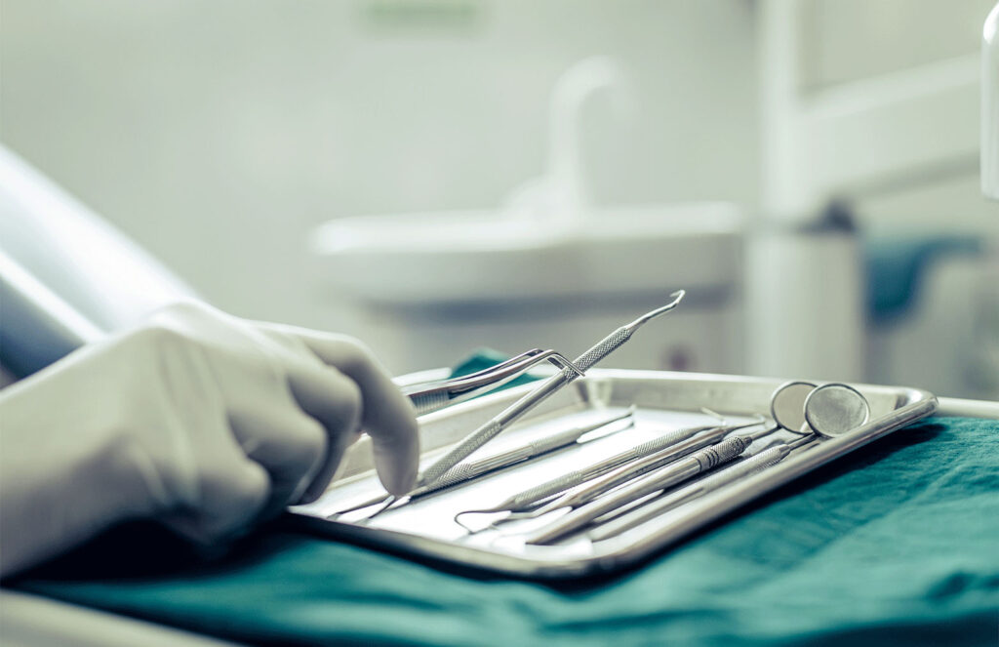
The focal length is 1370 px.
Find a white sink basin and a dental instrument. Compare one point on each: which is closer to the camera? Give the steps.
White sink basin: pixel (531, 253), depth ≈ 145.6 cm
Dental instrument: pixel (537, 398), depth ≈ 52.8 cm
Compare the depths: 52.8 < 145.6
Answer: dental instrument
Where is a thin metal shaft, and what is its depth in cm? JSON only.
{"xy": [501, 460], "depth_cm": 55.0}
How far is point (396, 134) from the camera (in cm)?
211.5
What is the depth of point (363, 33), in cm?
207.1
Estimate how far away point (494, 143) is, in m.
2.139
